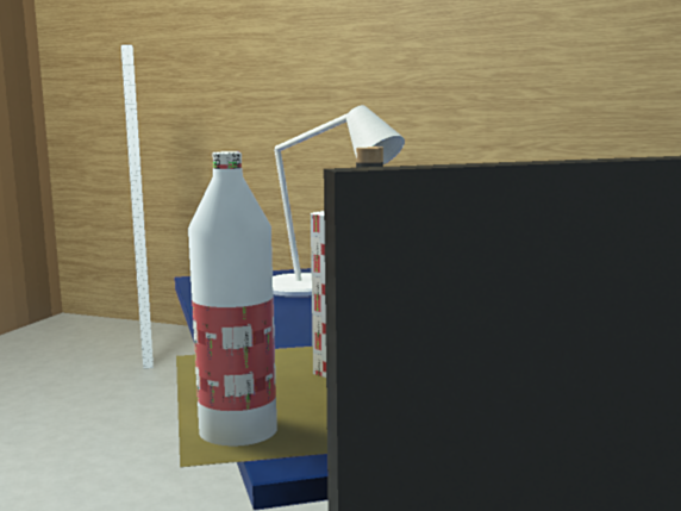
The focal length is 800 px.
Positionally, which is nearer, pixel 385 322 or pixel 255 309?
pixel 385 322

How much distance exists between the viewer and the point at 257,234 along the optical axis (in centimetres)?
83.0

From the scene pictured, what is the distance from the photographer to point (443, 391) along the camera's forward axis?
1.343 ft

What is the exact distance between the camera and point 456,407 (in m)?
0.41

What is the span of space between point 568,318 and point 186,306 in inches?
44.02

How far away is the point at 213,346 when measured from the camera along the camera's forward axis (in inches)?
33.12

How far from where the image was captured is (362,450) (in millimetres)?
403

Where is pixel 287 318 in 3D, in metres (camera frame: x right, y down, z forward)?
(-0.091, 0.108, 1.373)

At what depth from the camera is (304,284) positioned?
155.4 cm

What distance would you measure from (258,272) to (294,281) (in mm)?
739

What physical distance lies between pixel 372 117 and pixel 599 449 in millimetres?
993

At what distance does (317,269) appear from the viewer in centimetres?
105.3

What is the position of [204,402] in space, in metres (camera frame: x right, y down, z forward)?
(-0.148, 0.159, 0.864)

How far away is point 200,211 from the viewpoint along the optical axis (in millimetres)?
836

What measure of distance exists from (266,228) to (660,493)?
0.49m

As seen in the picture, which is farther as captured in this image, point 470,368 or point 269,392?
point 269,392

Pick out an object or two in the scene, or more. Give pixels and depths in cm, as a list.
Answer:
- bottle (232, 310): 83.1 cm
